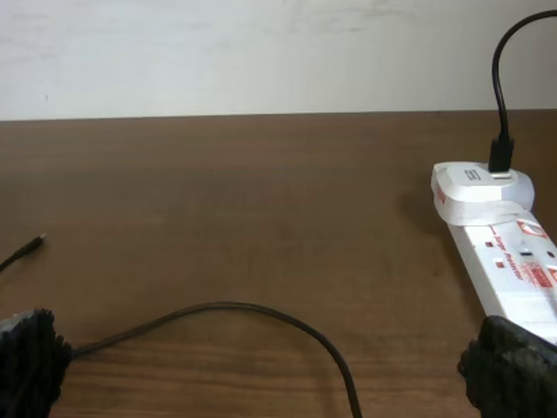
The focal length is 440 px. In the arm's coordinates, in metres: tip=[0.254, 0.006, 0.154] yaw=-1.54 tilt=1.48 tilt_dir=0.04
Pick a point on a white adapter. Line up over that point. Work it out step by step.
White adapter: pixel (526, 282)
Going straight down, the gripper lands: below the image
Offset right in the image: about 0.164 m
Offset up in the image: about 0.153 m
Image right, in the arm's axes = (cos(yaw), sin(yaw)) = (cos(-1.54), sin(-1.54)) = (0.031, -1.000)
Image up, in the arm's axes = (-sin(yaw), cos(yaw)) = (1.000, 0.031)
Move = offset right * image right + offset up * image up = 0.164 * (0.031, -1.000) + 0.153 * (1.000, 0.031) = (0.158, -0.159) m
Goal = tip + move = (0.254, 0.006) + (0.158, -0.159) = (0.412, -0.153) m
Length of the move = sqrt(0.158^2 + (-0.159)^2) = 0.224 m
Lined up already (within 0.02 m)? 0.224 >= 0.02, so no
